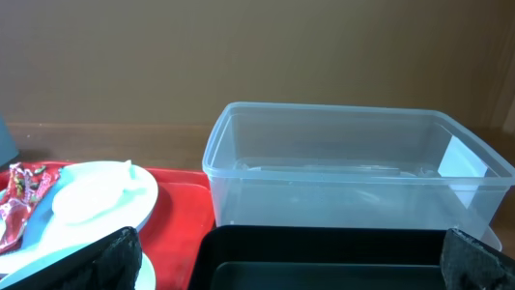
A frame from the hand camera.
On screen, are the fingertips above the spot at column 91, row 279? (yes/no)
Yes
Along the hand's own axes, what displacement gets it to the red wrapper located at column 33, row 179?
32 cm to the left; 14 cm down; 25 cm forward
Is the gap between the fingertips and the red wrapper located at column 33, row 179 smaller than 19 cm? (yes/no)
No
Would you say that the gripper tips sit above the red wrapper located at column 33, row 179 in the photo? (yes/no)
No
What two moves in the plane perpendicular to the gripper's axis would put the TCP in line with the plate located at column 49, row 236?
26 cm to the left; 17 cm down
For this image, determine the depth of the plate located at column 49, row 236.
33 cm
